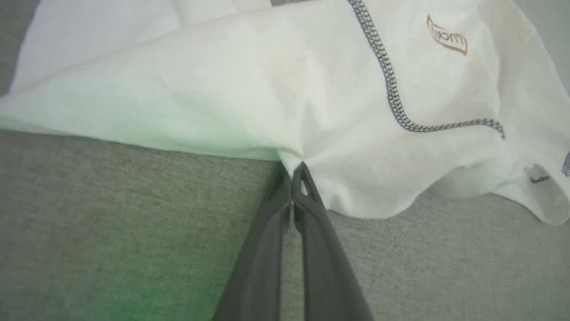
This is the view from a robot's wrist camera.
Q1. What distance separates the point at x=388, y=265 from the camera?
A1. ~10 cm

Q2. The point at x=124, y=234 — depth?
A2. ~7 cm

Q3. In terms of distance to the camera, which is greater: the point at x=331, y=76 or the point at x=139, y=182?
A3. the point at x=331, y=76

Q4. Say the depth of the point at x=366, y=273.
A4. ~10 cm

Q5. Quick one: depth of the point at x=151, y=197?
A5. ~8 cm

